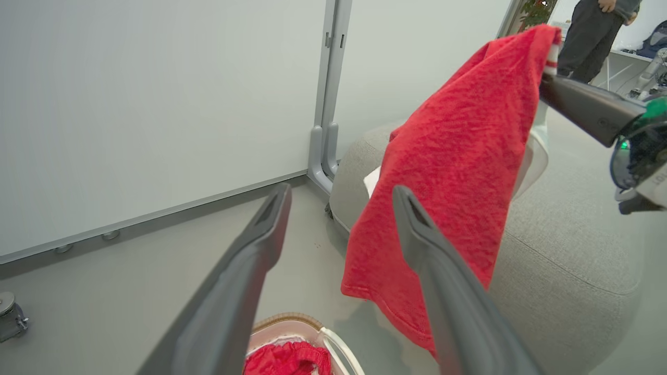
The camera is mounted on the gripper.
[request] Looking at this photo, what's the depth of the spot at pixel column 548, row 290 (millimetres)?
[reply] about 333 mm
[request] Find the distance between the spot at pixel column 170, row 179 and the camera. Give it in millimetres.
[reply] about 605 mm
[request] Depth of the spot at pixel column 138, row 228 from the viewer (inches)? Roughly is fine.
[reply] about 26 in
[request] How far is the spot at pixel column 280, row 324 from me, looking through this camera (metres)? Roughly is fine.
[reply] about 0.40 m
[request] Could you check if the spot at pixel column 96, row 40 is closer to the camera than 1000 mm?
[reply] yes
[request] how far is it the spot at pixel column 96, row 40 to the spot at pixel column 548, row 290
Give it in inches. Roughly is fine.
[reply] about 31 in
